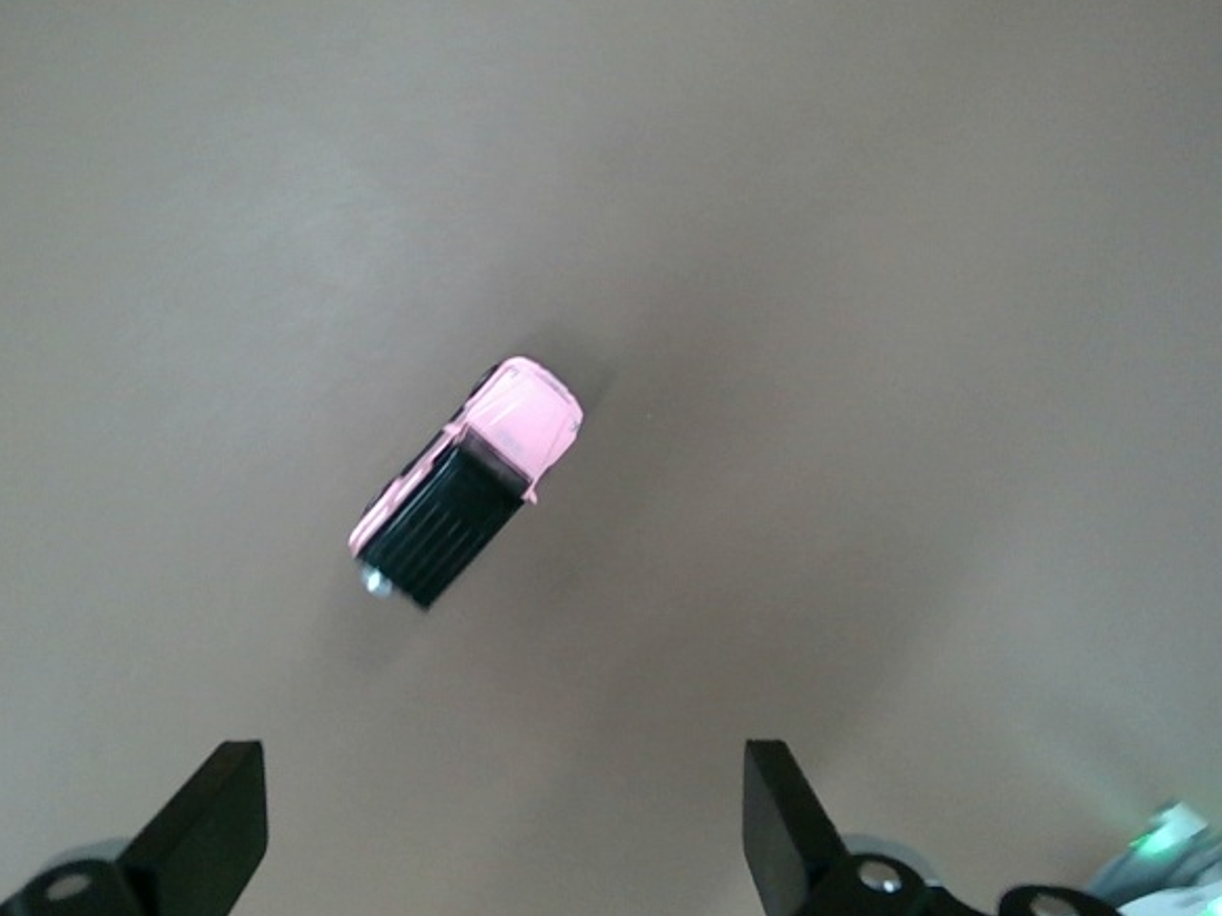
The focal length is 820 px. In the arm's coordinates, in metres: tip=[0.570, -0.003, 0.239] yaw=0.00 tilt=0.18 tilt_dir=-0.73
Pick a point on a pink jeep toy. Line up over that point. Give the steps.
Pink jeep toy: pixel (478, 478)
Where the gripper would land: (472, 491)
Error right in the image ≈ 0.003 m
Error up in the image ≈ 0.005 m
Image right, in the arm's axes = (cos(yaw), sin(yaw)) = (cos(0.00), sin(0.00)) = (1.000, 0.000)
Image up, in the arm's axes = (-sin(yaw), cos(yaw)) = (0.000, 1.000)
Move = error right × image right + error up × image up = 0.003 × (1.000, 0.000) + 0.005 × (0.000, 1.000) = (0.003, 0.005) m
New position = tip + move = (0.570, -0.003) + (0.003, 0.005) = (0.573, 0.002) m
Distance to move = √(0.003² + 0.005²) = 0.006 m
Lined up to begin with (within 0.02 m)? 0.006 < 0.02, so yes
